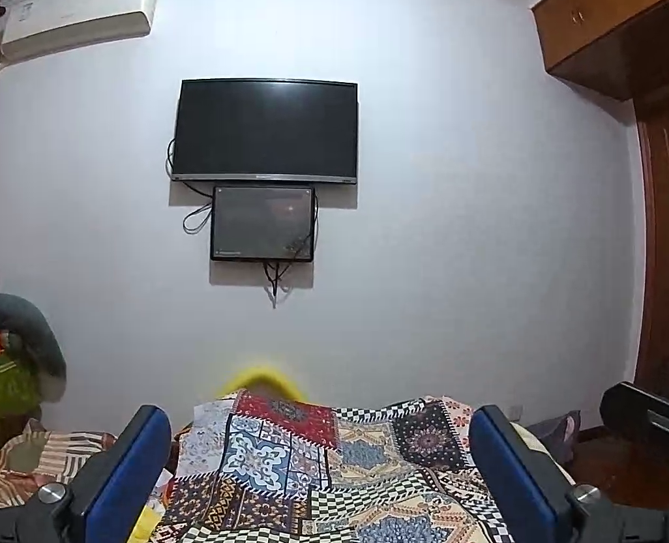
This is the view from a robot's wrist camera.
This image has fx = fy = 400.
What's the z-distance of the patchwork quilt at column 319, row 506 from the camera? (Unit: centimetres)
59.2cm.
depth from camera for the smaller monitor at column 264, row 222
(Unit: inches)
Around 59.1in.
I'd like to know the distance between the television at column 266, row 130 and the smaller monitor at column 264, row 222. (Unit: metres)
About 0.375m, straight-line.
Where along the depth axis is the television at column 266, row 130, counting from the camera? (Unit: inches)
59.2in or so.
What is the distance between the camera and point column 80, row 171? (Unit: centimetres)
That's 145.0cm.
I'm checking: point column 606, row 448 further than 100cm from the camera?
yes
